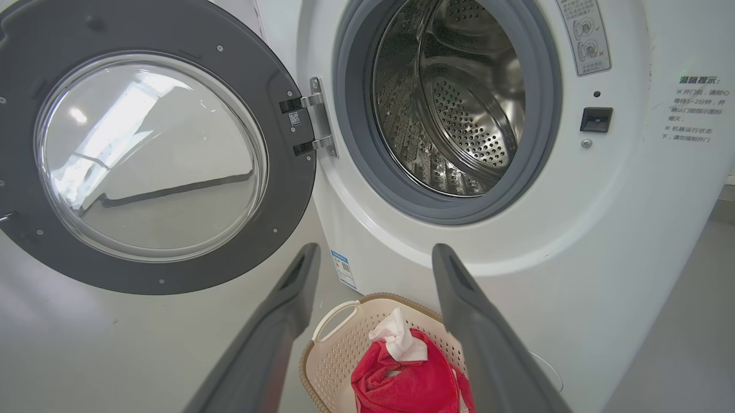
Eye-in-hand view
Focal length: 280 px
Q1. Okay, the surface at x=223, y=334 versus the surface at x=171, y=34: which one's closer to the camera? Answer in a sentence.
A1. Between the surface at x=223, y=334 and the surface at x=171, y=34, the lens is nearest to the surface at x=171, y=34.

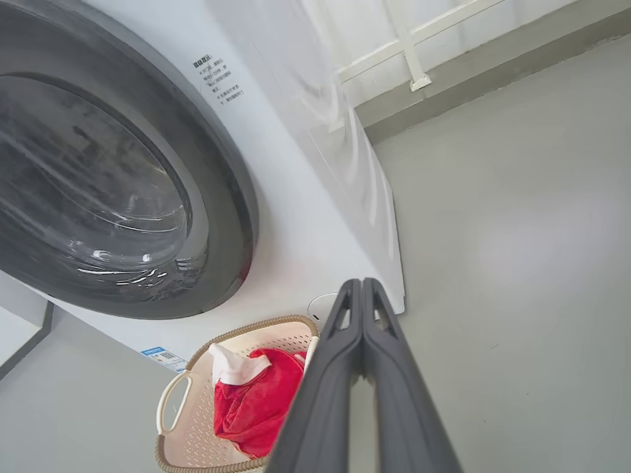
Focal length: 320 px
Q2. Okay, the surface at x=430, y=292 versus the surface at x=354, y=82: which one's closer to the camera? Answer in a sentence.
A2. Between the surface at x=430, y=292 and the surface at x=354, y=82, the lens is nearest to the surface at x=430, y=292.

